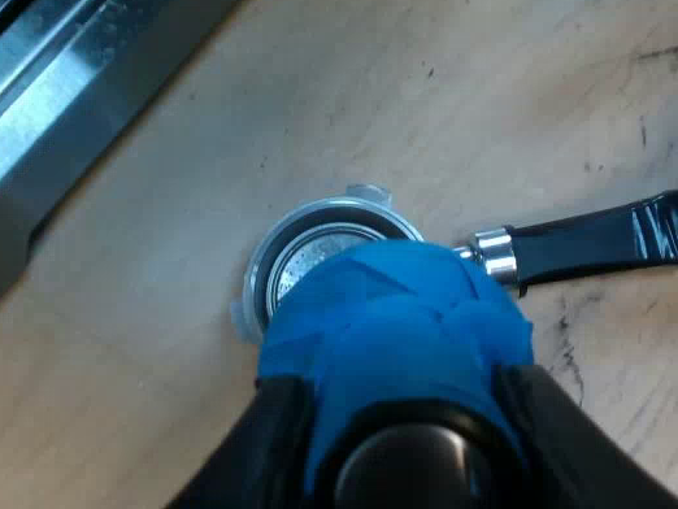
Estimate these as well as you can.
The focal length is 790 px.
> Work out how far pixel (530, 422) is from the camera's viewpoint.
Roughly 0.096 m from the viewpoint.
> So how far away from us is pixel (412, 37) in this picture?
I'd estimate 0.299 m.
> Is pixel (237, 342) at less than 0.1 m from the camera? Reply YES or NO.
NO
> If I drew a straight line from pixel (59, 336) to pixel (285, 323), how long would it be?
My estimate is 0.151 m.
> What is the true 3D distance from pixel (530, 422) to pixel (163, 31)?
Close to 0.192 m.
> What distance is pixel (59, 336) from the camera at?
About 0.267 m from the camera.
